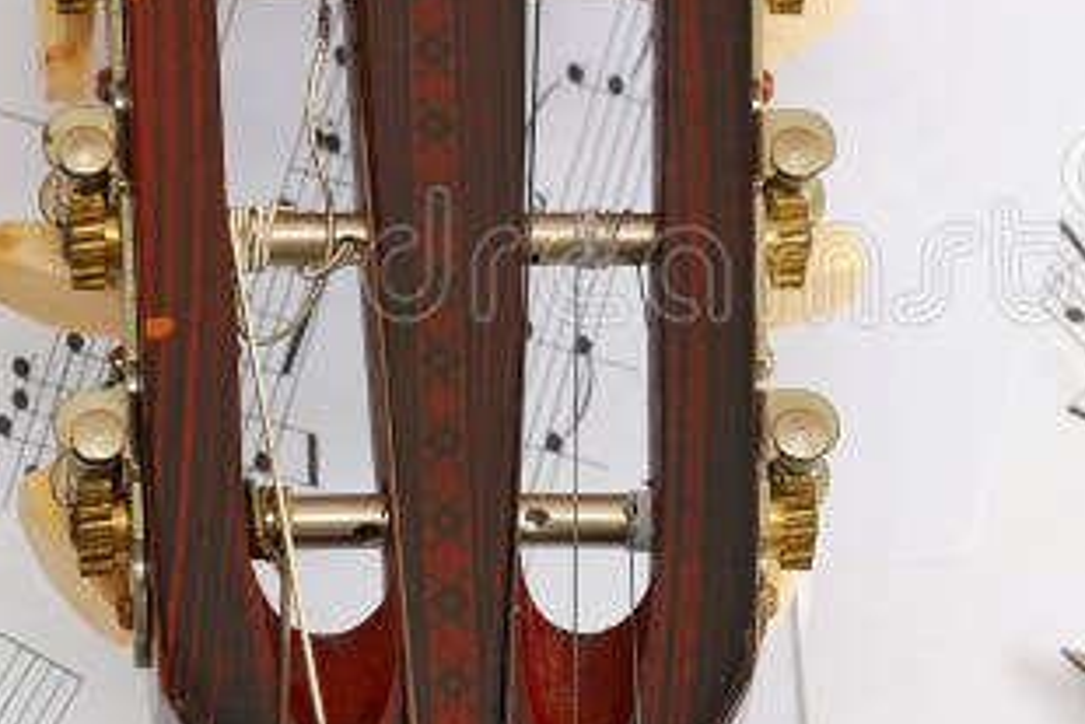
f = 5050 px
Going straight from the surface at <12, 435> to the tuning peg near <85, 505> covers 10.9 centimeters.
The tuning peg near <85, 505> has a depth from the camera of 61.1 centimeters.
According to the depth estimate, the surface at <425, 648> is 61.8 centimeters from the camera.
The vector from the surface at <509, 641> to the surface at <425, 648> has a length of 1.0 centimeters.
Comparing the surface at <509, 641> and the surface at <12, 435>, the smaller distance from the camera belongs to the surface at <509, 641>.
